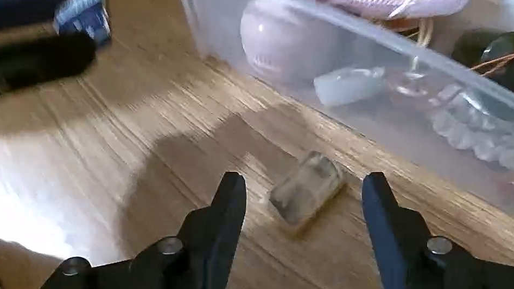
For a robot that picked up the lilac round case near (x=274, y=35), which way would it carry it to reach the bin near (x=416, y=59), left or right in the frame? right
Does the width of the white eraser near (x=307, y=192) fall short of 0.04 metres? yes
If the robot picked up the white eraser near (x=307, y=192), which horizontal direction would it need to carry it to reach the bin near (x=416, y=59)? right
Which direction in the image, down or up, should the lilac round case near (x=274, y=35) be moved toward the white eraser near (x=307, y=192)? down
